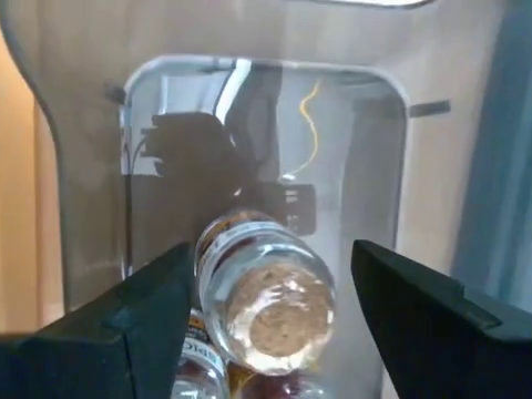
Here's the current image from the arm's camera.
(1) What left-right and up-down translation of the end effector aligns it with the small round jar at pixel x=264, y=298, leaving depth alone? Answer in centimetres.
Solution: 0.3 centimetres to the left, then 0.3 centimetres down
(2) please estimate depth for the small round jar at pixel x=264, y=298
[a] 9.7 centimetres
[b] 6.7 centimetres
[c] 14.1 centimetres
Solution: [a] 9.7 centimetres
